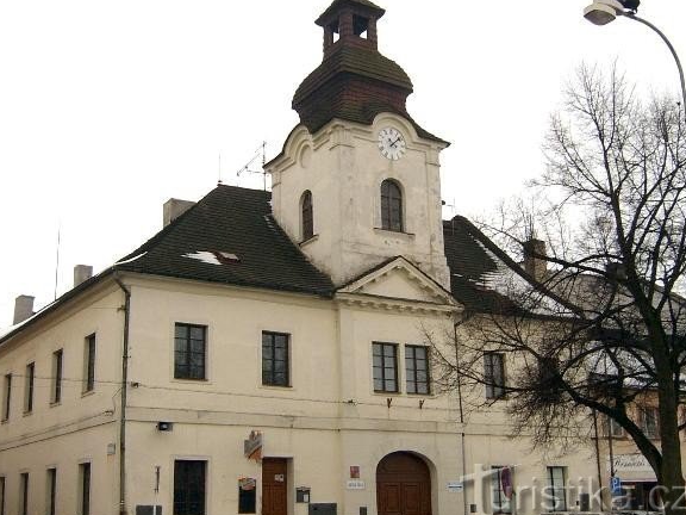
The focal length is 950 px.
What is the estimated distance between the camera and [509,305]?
21442 mm

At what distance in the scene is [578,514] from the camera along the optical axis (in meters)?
20.4

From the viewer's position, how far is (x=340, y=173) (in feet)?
95.8

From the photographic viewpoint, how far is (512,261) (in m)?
22.5

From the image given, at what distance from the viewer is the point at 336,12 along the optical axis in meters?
32.3

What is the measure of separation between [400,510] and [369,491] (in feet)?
4.92

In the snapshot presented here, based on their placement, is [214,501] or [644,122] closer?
[644,122]

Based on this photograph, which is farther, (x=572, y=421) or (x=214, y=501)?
(x=572, y=421)

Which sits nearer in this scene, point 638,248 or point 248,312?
point 638,248

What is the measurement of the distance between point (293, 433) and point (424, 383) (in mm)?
4877

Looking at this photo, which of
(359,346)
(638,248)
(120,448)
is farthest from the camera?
(359,346)

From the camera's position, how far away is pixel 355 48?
31.4 metres

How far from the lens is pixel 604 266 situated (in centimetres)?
2017

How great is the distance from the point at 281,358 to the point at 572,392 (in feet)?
30.6

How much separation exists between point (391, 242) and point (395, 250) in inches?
12.0

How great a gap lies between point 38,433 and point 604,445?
18842mm

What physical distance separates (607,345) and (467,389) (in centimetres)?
997

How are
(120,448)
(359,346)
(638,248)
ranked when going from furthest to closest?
(359,346) → (120,448) → (638,248)

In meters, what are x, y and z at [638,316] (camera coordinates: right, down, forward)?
(6.62, 1.32, 21.36)

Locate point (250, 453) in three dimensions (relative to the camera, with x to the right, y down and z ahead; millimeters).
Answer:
(-2464, 5227, 25211)

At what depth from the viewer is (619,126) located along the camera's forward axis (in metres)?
20.6

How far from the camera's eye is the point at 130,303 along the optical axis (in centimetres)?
2463

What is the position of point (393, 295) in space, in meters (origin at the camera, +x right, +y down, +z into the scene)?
(1.55, 1.15, 29.02)
